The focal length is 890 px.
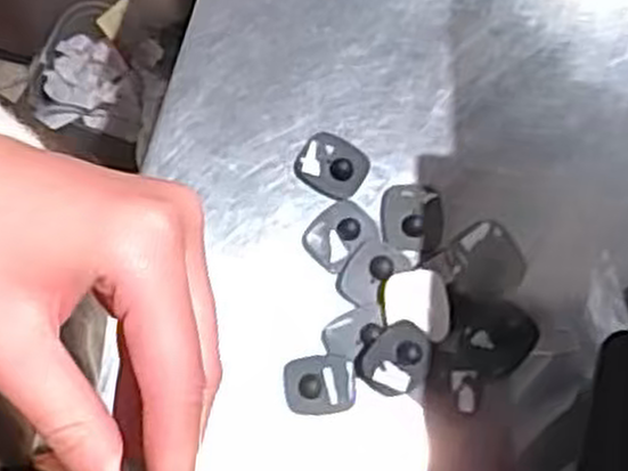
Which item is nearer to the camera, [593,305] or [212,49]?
[593,305]

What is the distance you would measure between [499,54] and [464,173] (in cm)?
9.8

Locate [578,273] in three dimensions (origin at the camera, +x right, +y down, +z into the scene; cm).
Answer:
(17.2, 2.4, 61.6)

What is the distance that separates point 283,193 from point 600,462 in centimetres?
27.6

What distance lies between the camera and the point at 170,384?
0.23 metres

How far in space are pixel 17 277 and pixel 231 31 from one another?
455mm

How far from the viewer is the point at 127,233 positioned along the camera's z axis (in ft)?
0.74

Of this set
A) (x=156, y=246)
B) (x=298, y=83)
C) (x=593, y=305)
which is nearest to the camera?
(x=156, y=246)

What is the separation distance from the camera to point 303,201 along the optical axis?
0.62 meters

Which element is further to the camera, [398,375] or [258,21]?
[258,21]

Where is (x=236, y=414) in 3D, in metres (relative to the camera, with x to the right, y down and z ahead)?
(-0.051, 0.116, 0.585)

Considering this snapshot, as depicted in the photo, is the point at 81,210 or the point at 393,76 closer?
the point at 81,210

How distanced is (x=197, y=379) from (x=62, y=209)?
5.7 centimetres

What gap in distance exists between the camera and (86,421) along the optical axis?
237 millimetres

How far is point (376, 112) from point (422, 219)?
0.279 ft

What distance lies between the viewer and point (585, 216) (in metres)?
0.63

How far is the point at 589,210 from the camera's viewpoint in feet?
2.08

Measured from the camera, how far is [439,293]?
0.60m

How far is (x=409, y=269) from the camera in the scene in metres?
0.60

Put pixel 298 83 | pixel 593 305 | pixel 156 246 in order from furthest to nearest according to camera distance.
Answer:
pixel 298 83, pixel 593 305, pixel 156 246

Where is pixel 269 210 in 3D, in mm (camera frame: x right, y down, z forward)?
(-31, -17, 621)

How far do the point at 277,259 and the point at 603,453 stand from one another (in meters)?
0.25

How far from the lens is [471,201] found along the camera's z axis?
24.93 inches
